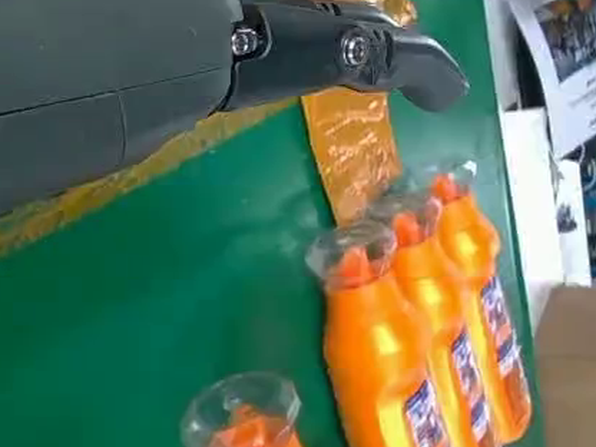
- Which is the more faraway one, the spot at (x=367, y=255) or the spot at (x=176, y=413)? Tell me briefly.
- The spot at (x=367, y=255), by depth.
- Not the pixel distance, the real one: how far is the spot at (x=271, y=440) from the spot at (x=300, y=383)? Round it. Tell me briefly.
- Straight line: 4 inches.
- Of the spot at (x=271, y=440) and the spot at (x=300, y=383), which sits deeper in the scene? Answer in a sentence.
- That would be the spot at (x=300, y=383).
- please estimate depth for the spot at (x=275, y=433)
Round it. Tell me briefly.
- Looks like 12 inches.
